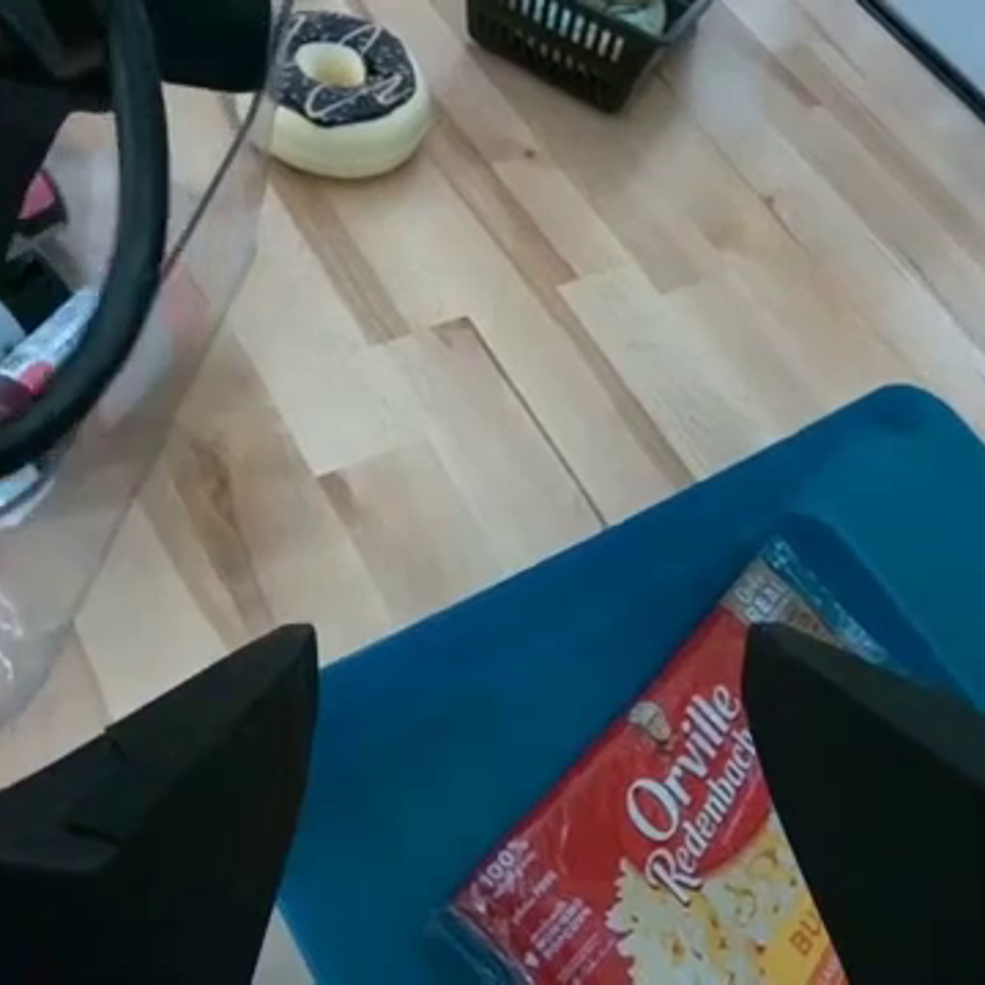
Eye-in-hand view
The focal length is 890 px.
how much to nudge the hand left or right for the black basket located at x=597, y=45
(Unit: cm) Around 5.4 cm right.
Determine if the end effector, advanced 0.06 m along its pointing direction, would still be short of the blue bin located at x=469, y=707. yes
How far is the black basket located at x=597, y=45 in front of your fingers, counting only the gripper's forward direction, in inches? 14.1 in.
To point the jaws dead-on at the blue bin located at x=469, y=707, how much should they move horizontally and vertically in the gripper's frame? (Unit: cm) It's 0.7 cm left and 9.9 cm down.
